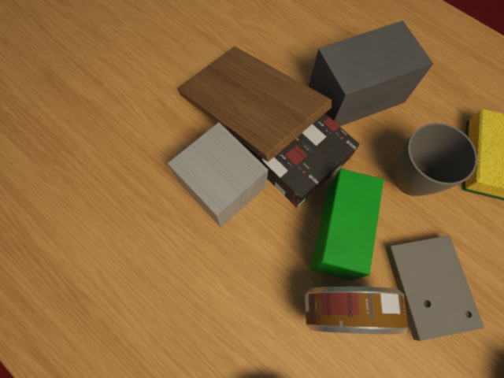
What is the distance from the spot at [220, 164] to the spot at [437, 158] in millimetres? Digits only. 237
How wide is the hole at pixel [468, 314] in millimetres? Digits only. 6
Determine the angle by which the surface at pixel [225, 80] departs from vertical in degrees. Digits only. 72
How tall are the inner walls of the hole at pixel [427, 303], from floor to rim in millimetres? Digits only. 6
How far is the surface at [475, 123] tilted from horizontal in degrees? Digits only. 90
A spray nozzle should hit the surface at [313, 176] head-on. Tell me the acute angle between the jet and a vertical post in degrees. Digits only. 0
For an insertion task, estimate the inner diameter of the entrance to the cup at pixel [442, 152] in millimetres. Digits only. 62
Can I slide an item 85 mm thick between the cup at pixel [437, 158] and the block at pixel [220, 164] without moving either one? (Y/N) Y
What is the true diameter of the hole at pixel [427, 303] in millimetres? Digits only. 7
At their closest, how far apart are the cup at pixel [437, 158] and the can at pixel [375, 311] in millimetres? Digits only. 105
